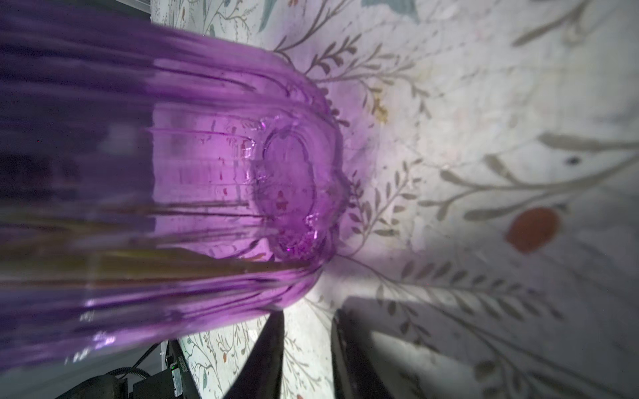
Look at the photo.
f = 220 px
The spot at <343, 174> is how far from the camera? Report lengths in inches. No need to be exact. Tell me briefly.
Roughly 4 in.
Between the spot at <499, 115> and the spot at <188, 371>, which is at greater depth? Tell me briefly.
The spot at <188, 371> is the more distant one.
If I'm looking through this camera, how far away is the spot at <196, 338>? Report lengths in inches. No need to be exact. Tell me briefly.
Looks like 12 in.
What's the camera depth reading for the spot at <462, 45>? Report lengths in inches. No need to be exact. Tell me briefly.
Roughly 2 in from the viewpoint.
